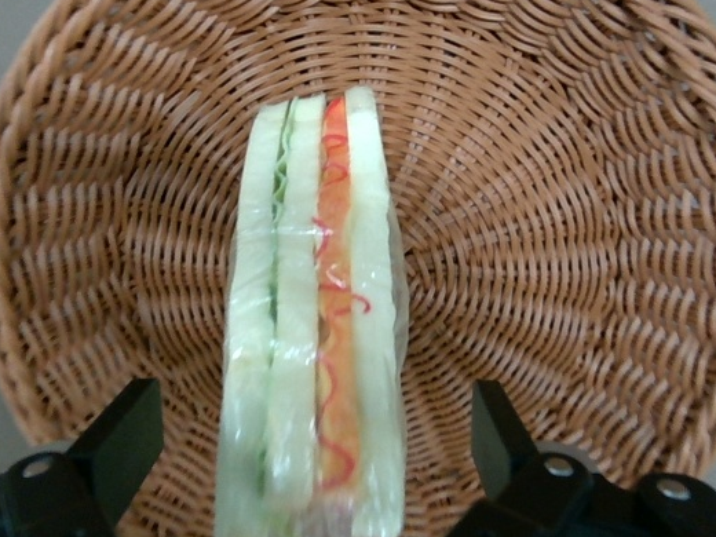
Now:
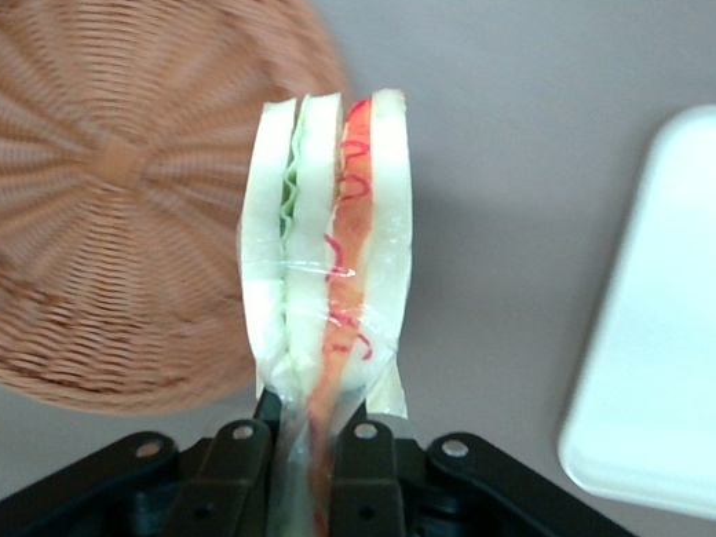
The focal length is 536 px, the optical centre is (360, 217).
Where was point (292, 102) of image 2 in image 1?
moved
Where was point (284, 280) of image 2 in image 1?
moved
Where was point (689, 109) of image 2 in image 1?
out of view
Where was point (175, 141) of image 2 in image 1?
[449, 253]
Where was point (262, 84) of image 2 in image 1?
[598, 217]
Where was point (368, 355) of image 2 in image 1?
moved
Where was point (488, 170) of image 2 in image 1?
out of view
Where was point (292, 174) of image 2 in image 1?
moved
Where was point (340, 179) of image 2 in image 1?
moved
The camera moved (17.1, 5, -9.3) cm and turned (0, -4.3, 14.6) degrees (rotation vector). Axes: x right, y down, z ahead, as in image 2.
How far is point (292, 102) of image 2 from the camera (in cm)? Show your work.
Match in image 1: it moved, so can't triangulate
Estimated depth ≈ 17.8 cm
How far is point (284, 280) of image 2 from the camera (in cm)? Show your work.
Match in image 1: it moved, so can't triangulate
Estimated depth ≈ 14.2 cm
